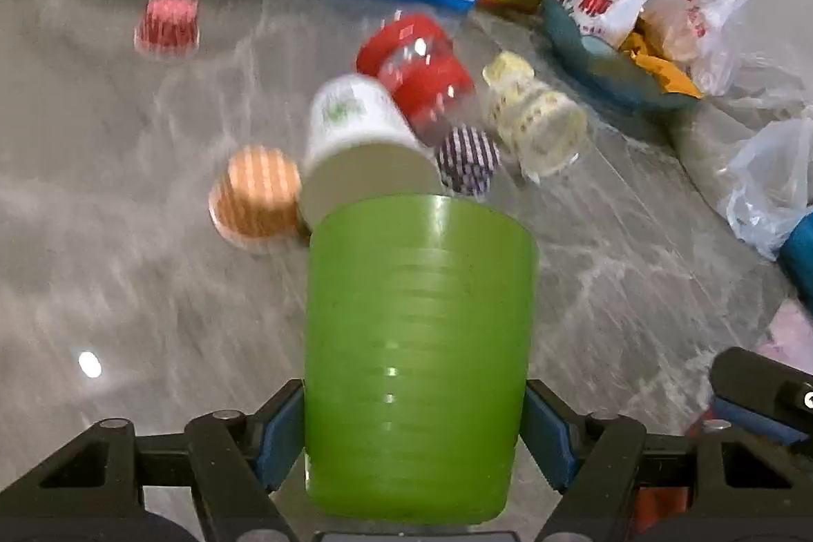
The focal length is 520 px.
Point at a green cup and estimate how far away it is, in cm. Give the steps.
Pixel: (418, 349)
Opposite edges: (409, 521), (425, 195)
Apparent size = √((425 - 409)² + (521 - 195)²) = 326 px
Actual size ≈ 8.2 cm
Depth = focal length · actual size / apparent size = 520 · 8.2 / 326 = 13.1 cm
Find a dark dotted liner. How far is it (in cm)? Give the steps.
Pixel: (470, 159)
Opposite edges: (437, 146), (494, 175)
Apparent size = √((494 - 437)² + (175 - 146)²) = 64 px
Actual size ≈ 4.2 cm
Depth = focal length · actual size / apparent size = 520 · 4.2 / 64 = 34.1 cm
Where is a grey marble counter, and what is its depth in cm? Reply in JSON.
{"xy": [34, 266], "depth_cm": 19.0}
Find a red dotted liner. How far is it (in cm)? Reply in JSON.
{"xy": [167, 19], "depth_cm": 29.2}
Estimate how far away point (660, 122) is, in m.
0.64
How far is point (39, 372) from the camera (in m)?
0.17
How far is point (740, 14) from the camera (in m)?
0.47
